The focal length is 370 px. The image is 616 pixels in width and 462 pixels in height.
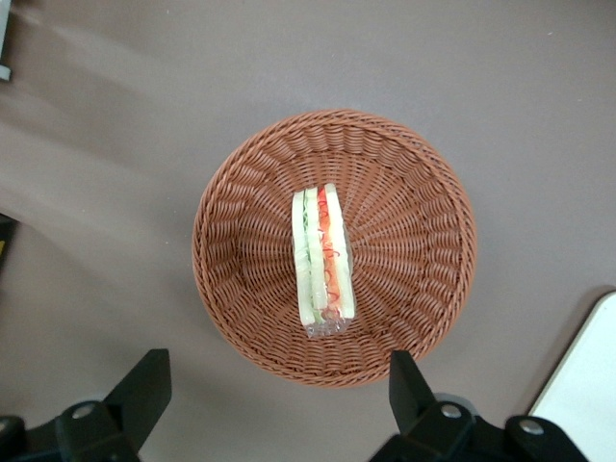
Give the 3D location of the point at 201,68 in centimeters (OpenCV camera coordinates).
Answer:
(-12.1, -18.5, 41.2)

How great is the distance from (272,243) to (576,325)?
38.1cm

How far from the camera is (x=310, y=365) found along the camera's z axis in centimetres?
42.0

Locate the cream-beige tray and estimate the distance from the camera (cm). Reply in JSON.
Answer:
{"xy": [587, 385], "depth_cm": 46.0}

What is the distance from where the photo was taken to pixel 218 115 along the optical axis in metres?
0.419

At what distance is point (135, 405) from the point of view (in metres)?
0.118

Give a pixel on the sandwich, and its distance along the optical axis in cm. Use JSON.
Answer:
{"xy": [324, 255], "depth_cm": 34.6}

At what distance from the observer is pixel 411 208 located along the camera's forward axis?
420mm

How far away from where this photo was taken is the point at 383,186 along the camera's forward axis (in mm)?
417

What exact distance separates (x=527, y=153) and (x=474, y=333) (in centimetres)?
22.1

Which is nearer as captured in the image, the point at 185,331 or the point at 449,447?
the point at 449,447

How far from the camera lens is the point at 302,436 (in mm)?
480

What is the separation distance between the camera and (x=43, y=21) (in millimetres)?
407

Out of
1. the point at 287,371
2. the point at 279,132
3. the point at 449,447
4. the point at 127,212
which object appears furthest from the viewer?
the point at 127,212

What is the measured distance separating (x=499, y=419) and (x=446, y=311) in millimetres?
200

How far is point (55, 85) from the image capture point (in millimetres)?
417

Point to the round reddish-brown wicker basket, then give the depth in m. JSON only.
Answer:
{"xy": [241, 288], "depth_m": 0.433}

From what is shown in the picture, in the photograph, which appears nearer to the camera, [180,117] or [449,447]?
[449,447]

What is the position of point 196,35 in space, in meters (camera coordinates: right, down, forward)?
(-0.125, -0.220, 0.407)

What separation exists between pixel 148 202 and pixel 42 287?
173 millimetres
